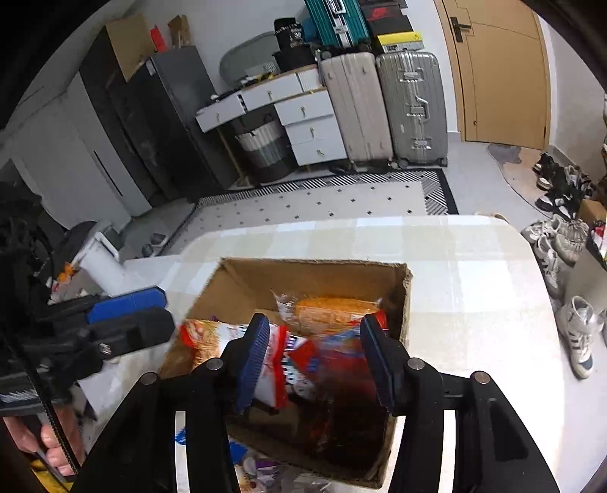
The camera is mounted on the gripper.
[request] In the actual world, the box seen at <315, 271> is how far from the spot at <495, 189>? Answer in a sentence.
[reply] As the crow flies, the box seen at <315, 271> to the spot at <495, 189> is 140.6 cm.
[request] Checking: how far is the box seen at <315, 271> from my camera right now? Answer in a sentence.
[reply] The camera sees the box seen at <315, 271> at a depth of 20.5 cm.
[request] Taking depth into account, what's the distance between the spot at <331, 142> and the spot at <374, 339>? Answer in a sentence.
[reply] A straight line from the spot at <331, 142> to the spot at <374, 339> would be 153.9 cm long.
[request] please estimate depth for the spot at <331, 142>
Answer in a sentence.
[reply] The spot at <331, 142> is at a depth of 139.1 cm.
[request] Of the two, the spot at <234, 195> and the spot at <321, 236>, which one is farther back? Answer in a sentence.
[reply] Ranking the spot at <234, 195> and the spot at <321, 236> by depth, the farther comes out as the spot at <234, 195>.
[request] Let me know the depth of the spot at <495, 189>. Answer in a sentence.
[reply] The spot at <495, 189> sits 100.8 cm from the camera.
